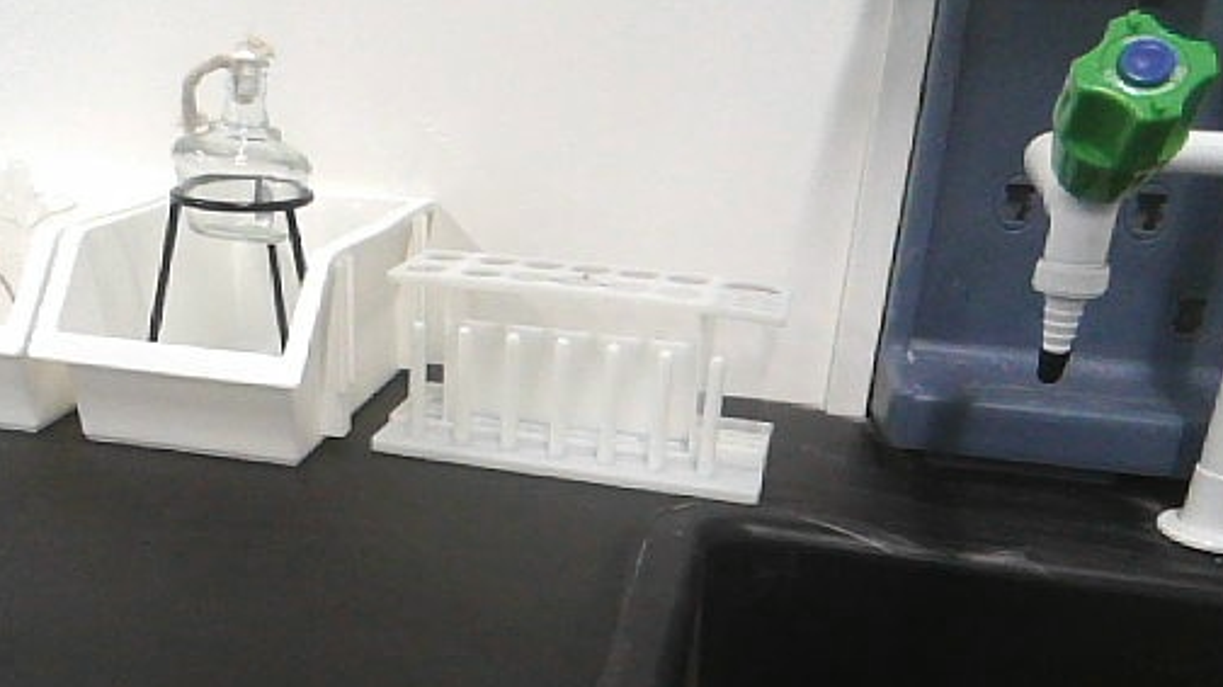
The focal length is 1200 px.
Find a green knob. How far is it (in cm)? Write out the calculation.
Position in the image: (1127, 86)
Endpoints: (1078, 198), (1167, 28)
Size in pixels = √((1167 − 1078)² + (198 − 28)²) = 192 px
Physical size ≈ 7.3 cm
Depth = focal length × physical size / size in pixels = 1200 × 7.3 / 192 = 45.6 cm
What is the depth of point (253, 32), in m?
0.782
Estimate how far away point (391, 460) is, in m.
0.649
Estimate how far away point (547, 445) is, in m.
0.675
